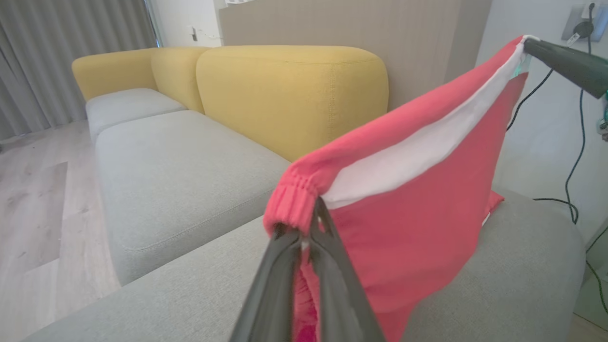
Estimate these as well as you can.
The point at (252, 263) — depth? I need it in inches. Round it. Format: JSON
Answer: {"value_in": 16}
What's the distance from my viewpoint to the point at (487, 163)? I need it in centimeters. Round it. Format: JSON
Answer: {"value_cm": 22}
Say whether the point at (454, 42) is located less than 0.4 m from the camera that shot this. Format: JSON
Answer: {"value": false}
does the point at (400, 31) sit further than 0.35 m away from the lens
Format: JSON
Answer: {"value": true}
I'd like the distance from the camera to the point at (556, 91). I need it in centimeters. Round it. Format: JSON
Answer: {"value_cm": 66}
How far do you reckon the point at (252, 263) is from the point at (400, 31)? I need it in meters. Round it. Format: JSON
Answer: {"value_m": 0.80}
